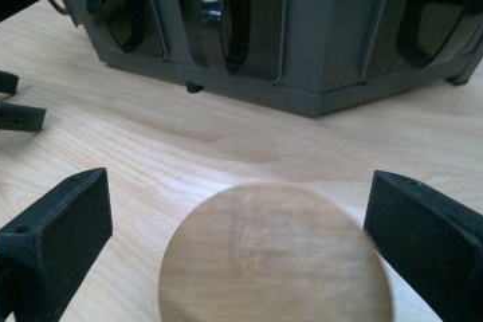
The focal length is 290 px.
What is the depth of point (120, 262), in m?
0.188
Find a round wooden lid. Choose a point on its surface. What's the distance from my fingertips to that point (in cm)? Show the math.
Where the fingertips would meet: at (234, 177), depth ≈ 11.2 cm
Round wooden lid: at (277, 256), depth ≈ 9.2 cm
Forward = object depth − fingertip depth = 9.2 − 11.2 = -2.0 cm
Right of the fingertips ≈ 1.2 cm
Down from the fingertips ≈ 2.4 cm
Straight-line distance = √(forward² + right² + down²) = √((-2.0)² + 1.2² + 2.4²) = 3.3 cm
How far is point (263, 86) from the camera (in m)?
0.240
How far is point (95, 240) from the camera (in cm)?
8.5
